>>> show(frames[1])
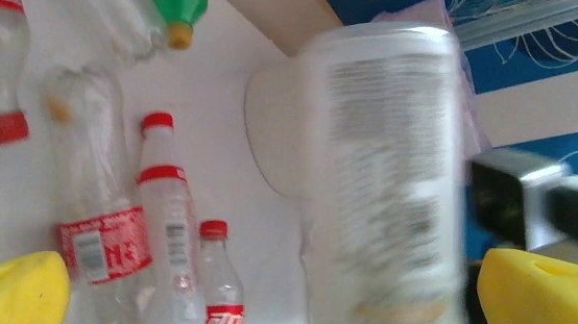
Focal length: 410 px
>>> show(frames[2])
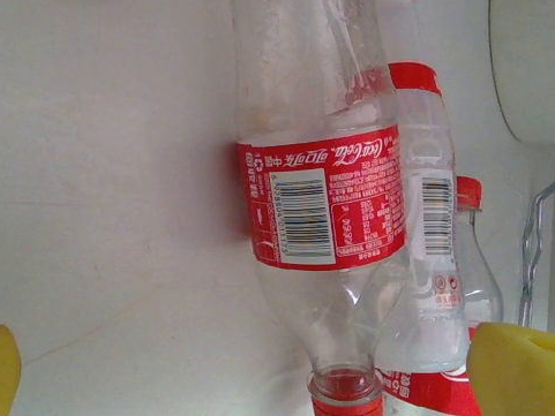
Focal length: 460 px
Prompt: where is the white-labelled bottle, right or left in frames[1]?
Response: Left.

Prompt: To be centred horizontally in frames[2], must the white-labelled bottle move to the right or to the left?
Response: Left.

